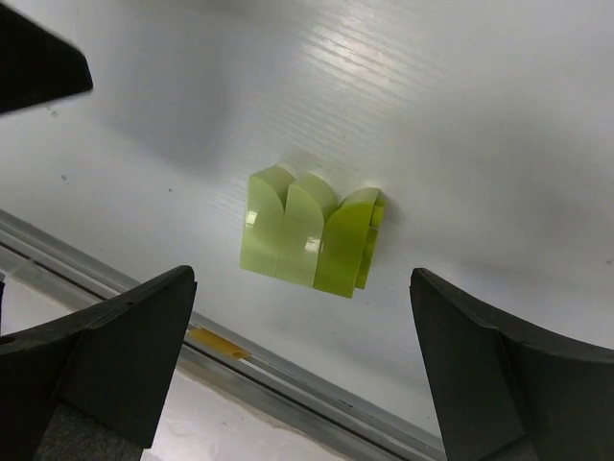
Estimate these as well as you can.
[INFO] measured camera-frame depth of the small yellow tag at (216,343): 9.9 in
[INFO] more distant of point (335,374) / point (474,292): point (335,374)
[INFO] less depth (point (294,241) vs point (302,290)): point (294,241)
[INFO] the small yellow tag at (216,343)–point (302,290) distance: 3.2 in
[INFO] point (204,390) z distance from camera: 9.8 in
